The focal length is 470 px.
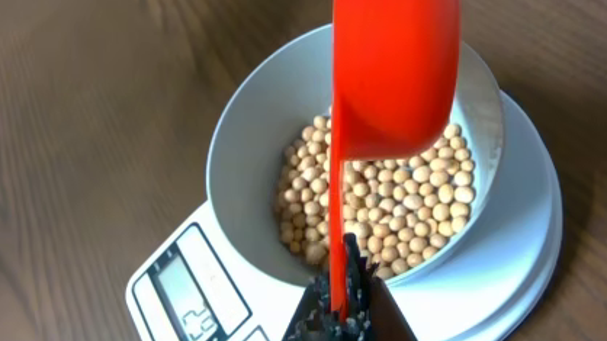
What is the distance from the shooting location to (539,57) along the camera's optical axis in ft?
0.834

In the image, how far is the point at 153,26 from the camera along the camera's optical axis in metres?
0.411

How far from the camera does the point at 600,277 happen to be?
0.198m

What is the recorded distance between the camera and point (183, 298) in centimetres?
25.6

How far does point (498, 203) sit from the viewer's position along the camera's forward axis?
189mm

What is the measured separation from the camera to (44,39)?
471 millimetres

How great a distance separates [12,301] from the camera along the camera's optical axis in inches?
12.93

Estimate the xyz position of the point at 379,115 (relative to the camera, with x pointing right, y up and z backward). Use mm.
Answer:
(20, 14, -119)

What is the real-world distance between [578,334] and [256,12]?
30.1 cm

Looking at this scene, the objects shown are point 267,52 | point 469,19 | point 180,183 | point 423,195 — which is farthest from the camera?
point 267,52

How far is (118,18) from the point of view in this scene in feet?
1.436

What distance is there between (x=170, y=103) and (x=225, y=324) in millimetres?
183

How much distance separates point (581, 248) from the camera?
0.673ft

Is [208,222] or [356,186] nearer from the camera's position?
[356,186]

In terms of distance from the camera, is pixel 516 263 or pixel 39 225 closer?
pixel 516 263

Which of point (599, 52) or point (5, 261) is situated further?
point (5, 261)

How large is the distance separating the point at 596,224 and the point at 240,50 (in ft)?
0.852

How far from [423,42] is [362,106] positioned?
2.3 cm

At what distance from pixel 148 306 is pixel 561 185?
0.224 m

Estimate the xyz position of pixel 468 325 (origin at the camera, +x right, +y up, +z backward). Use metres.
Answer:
(0.063, -0.059, -0.178)

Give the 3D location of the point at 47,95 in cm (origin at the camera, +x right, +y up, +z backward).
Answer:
(-22.5, 6.7, -42.5)

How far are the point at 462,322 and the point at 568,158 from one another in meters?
0.105

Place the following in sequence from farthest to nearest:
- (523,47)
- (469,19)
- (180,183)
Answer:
(180,183) > (469,19) > (523,47)
